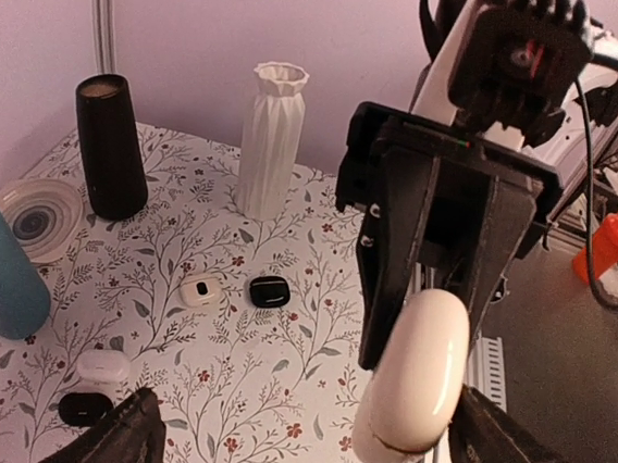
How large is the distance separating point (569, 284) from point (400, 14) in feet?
2.028

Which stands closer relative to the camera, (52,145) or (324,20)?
(324,20)

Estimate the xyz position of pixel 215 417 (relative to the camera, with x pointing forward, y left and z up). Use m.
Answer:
(0.374, 0.104, -0.210)

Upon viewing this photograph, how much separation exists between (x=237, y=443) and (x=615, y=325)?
0.762 metres

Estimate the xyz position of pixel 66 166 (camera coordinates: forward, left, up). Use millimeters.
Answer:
(579, 447, 118)

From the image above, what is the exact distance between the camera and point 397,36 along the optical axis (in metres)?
0.547

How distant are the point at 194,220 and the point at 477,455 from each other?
21.29 inches

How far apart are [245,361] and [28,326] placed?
28.0 cm

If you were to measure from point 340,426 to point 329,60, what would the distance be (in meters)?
0.569

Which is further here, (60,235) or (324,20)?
(324,20)

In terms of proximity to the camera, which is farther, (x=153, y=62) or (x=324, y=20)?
(x=153, y=62)

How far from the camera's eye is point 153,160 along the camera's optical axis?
63.7 cm

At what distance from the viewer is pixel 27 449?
11.10 inches

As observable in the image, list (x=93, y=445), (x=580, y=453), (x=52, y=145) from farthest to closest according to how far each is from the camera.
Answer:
(x=52, y=145) → (x=580, y=453) → (x=93, y=445)

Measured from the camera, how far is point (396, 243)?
124 mm

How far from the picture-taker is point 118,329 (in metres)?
0.414

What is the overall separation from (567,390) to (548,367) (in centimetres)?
5.4

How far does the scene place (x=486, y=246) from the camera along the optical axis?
0.120 metres

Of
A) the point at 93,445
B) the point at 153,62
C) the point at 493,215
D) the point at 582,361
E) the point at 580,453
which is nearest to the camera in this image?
the point at 93,445

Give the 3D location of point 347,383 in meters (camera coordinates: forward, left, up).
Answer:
(0.435, -0.048, -0.189)

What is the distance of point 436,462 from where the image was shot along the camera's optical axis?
376 millimetres

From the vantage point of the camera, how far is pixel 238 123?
0.732 metres

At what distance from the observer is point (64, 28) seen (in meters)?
0.511
